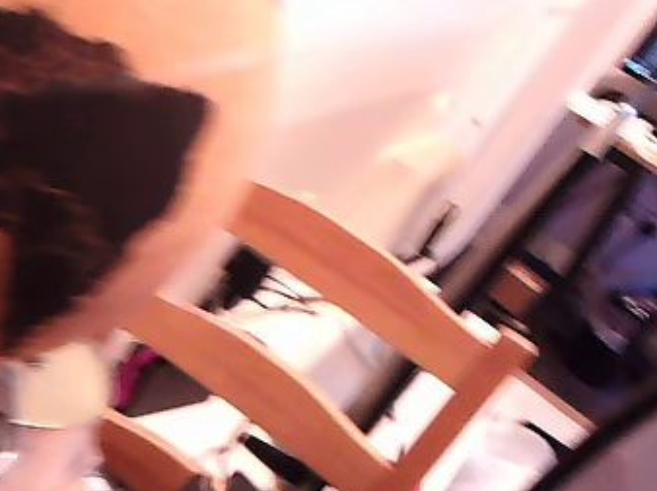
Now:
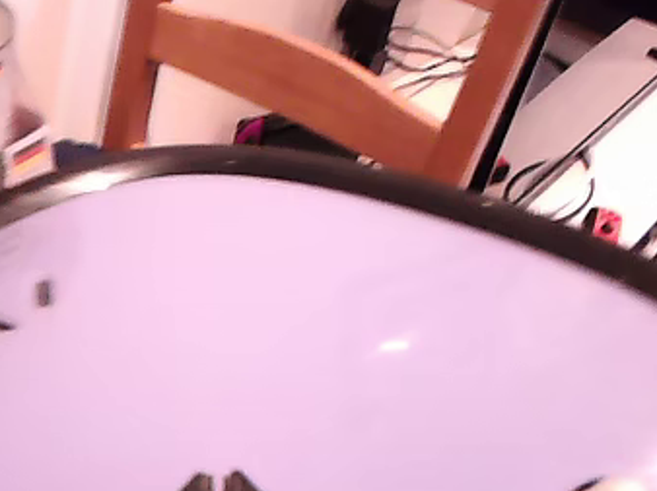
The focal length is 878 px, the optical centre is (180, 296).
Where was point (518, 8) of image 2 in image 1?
[479, 390]
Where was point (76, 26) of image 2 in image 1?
hidden
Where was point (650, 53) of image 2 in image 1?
hidden
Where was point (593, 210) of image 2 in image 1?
hidden
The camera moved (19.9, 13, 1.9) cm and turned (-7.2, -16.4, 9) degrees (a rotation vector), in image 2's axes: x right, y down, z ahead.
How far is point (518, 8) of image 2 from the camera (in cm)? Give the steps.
Match in image 1: (479, 390)
Lens distortion: small
Corrected for the turn = (479, 390) rotated by (7.2, 16.4, -9) degrees = (802, 208)
Disparity in x = 802 − 518 = 284 px
Pixels from centre = 802 − 180 = 622 px
Depth = (focal length × move right − pixels from centre × move ahead) / disparity = (878 × 19.9 − 622 × 1.9) / 284 = (17472.2 − 1181.8) / 284 = 16290.4 / 284 = 57.4 cm
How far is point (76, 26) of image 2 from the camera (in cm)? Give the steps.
Match in image 1: hidden, so can't triangulate
Estimated depth ≈ 81.6 cm
